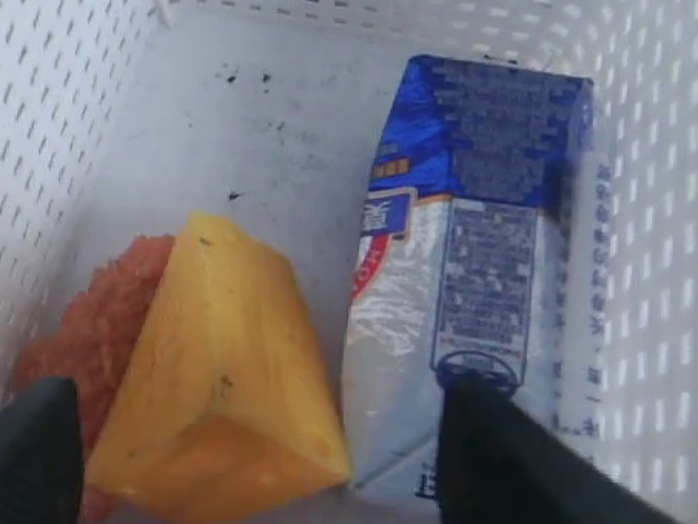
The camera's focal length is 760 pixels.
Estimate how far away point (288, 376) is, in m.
0.159
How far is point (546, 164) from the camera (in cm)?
16.6
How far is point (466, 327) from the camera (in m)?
0.156
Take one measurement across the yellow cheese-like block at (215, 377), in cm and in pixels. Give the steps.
Actual size ≈ 4.7 cm
Endpoints: (137, 346), (339, 426)
Apparent size = √((339 - 137)² + (426 - 346)²) = 217 px
